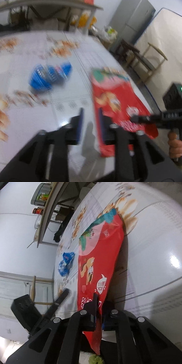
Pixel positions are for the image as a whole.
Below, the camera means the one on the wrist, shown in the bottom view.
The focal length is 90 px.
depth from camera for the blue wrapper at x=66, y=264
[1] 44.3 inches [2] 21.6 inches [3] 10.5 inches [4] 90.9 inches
3
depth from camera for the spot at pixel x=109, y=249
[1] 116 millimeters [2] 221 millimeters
1
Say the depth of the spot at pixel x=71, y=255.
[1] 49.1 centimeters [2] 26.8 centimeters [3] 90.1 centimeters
2
